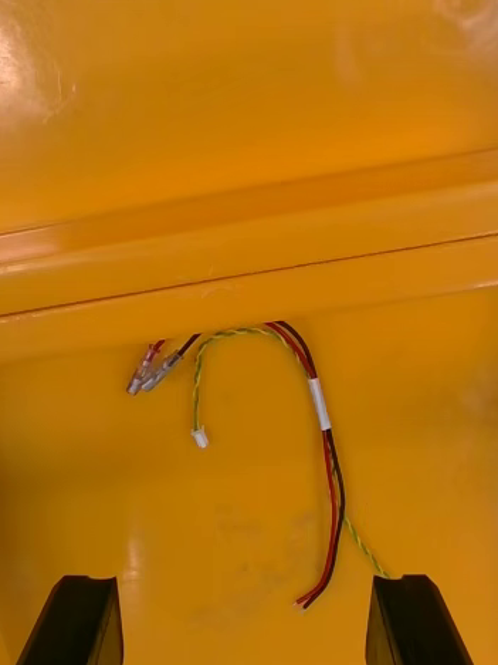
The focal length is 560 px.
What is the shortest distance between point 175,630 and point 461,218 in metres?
0.24

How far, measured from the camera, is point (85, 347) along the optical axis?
0.17 m

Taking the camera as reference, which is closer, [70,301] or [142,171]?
[70,301]

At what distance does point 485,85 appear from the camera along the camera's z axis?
204 millimetres

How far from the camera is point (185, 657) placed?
289 millimetres

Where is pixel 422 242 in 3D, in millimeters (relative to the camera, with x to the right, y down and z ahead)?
(49, -26, 159)

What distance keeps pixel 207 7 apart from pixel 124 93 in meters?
0.04

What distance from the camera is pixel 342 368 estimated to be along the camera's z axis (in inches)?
9.44

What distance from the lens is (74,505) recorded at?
0.858 feet

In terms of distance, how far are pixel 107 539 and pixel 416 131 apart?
0.23 meters

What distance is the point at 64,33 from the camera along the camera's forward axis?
0.20 metres

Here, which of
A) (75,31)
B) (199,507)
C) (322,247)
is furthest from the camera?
(199,507)

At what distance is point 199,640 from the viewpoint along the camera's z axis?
285mm

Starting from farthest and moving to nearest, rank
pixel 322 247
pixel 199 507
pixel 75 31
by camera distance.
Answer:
pixel 199 507 > pixel 75 31 > pixel 322 247

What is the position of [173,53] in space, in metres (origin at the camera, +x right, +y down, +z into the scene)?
(-0.027, -0.102, 0.201)

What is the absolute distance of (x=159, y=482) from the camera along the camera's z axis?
25.7 centimetres

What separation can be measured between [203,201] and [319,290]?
70 millimetres

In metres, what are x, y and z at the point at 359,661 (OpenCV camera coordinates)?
(0.057, 0.168, 0.288)

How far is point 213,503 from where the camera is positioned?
260mm

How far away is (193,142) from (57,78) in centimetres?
5.5

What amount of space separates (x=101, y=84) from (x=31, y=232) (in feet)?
0.20

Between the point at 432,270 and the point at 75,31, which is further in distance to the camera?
the point at 75,31

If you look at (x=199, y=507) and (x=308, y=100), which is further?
(x=199, y=507)
